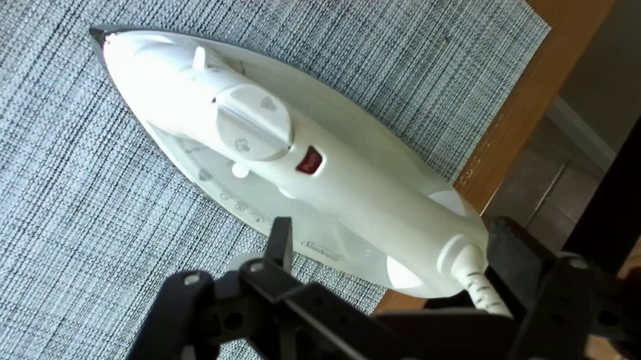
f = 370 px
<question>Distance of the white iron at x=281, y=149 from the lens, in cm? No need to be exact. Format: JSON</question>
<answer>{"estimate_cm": 15}</answer>
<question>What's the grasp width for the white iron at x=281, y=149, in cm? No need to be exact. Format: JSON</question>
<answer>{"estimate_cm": 10}</answer>
